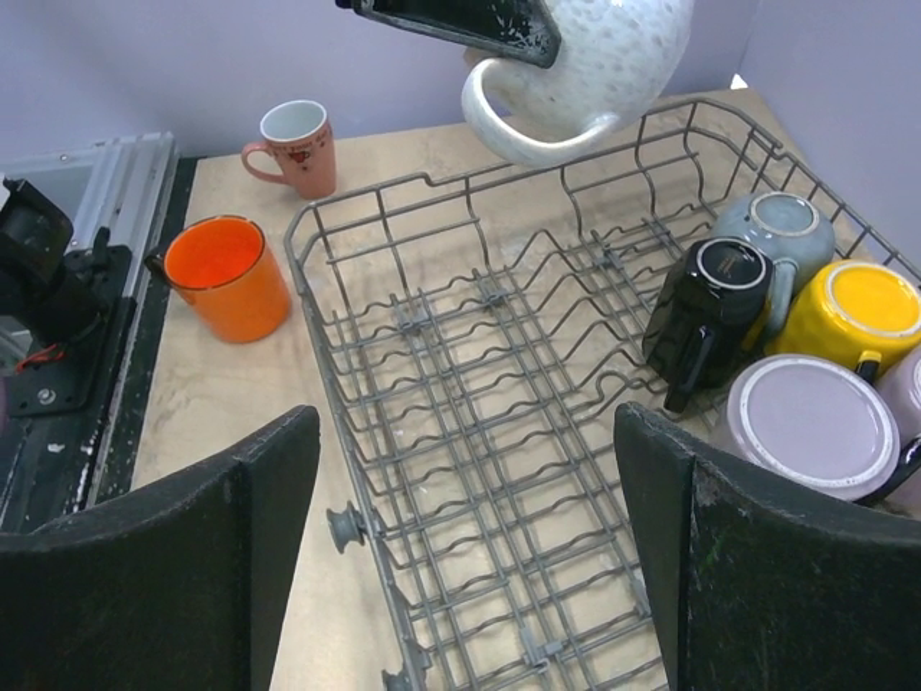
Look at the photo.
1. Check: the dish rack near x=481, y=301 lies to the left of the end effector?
no
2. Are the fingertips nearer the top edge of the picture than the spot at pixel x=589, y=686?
yes
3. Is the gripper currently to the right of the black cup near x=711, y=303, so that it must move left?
no
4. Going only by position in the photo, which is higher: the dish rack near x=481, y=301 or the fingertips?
the dish rack near x=481, y=301
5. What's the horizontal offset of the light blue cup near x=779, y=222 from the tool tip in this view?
right 24.9 centimetres
